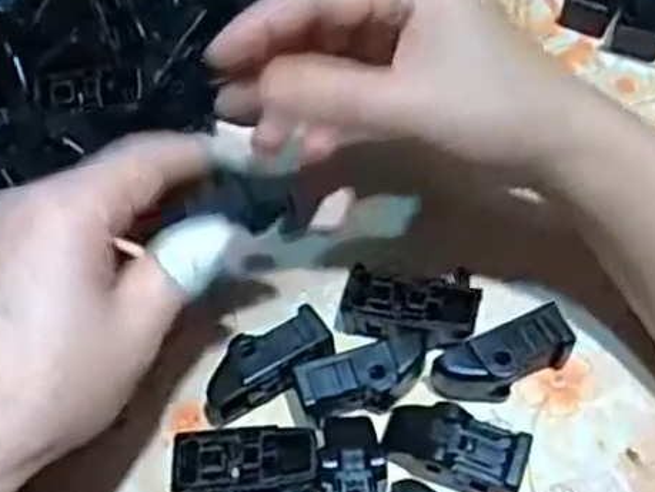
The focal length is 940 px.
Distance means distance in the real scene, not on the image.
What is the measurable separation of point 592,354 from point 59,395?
198 millimetres

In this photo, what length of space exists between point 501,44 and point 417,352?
10.9 cm

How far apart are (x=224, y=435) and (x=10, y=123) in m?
0.165

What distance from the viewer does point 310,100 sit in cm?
27.5

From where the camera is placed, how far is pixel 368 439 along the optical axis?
12.64 inches

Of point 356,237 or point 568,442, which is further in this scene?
point 356,237

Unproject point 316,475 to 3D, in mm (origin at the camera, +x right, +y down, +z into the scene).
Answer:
(-4, 76, 311)

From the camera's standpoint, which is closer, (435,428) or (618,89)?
(435,428)

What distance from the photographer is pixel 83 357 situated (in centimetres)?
25.1

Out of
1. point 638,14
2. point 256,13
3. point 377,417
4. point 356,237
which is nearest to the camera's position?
point 256,13

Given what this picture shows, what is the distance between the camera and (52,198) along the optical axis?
25.9cm

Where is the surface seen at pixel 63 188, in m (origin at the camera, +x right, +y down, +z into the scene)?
(-0.073, -0.016, 0.261)

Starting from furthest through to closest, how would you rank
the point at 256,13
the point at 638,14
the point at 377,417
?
1. the point at 638,14
2. the point at 377,417
3. the point at 256,13

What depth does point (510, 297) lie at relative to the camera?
36.1 centimetres

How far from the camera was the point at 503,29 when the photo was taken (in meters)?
0.297

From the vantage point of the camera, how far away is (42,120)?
1.271 feet

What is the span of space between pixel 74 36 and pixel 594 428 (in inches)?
10.29

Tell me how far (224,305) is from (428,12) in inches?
5.56

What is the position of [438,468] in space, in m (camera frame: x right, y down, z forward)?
(0.037, 0.075, 0.314)

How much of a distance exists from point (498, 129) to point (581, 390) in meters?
0.111

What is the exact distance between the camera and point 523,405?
0.338 m

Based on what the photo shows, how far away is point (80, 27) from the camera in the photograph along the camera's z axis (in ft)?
1.307
